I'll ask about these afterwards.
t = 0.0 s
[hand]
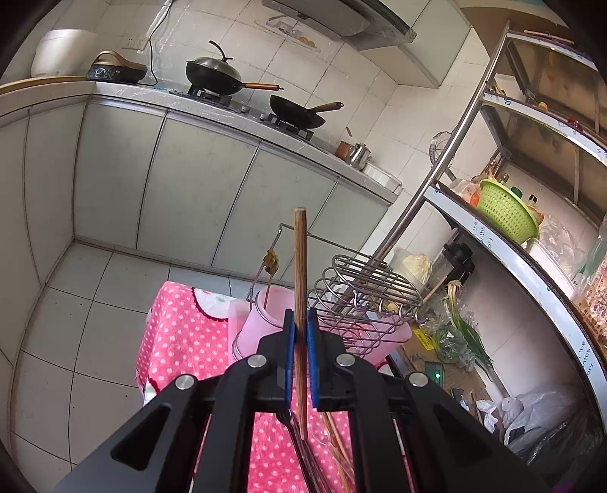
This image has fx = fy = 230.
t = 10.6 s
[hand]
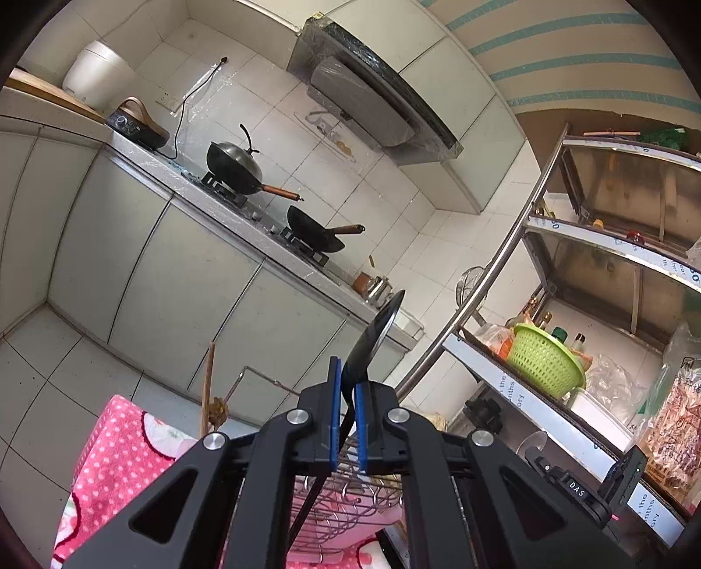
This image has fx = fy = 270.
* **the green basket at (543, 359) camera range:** 398 millimeters
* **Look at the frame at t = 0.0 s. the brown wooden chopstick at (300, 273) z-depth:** 105 millimeters
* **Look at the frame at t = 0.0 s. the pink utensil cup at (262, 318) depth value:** 254 millimeters
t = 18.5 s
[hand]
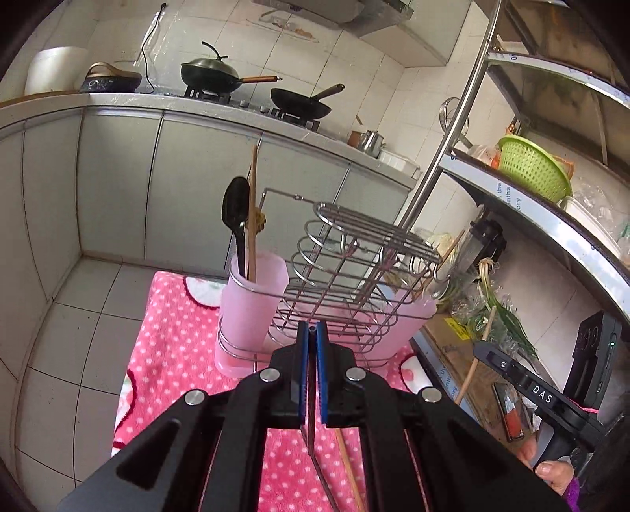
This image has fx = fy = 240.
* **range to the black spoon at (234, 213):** 205 millimeters
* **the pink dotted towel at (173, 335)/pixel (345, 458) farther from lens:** the pink dotted towel at (173, 335)
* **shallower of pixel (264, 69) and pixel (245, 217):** pixel (245, 217)
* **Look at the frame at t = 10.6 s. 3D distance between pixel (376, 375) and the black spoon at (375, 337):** 1180 millimeters
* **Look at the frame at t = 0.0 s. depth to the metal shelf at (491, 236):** 412 millimeters
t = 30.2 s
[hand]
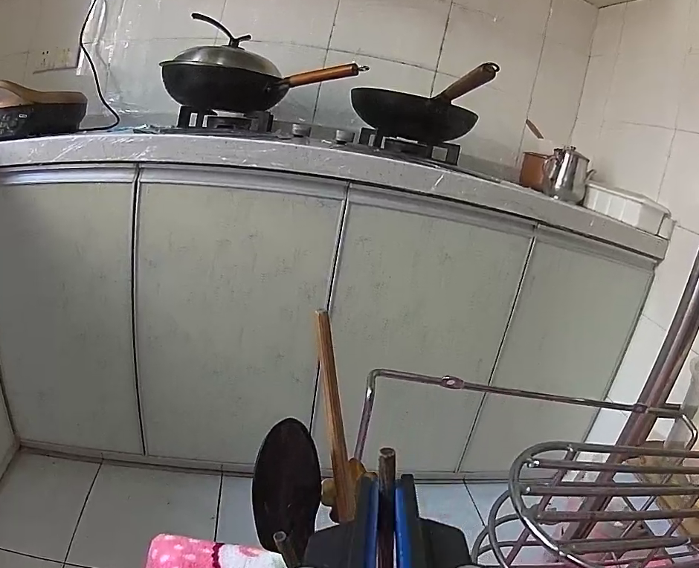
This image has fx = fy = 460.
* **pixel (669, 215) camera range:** 930 millimeters
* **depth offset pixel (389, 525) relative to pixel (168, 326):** -773 millimeters
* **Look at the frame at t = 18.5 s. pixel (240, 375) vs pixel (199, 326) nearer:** pixel (240, 375)
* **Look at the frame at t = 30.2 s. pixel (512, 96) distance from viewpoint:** 1342 millimeters
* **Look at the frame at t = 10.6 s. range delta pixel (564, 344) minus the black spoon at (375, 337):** 557 millimeters
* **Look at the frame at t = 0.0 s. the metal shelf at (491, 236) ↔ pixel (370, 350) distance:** 391 millimeters
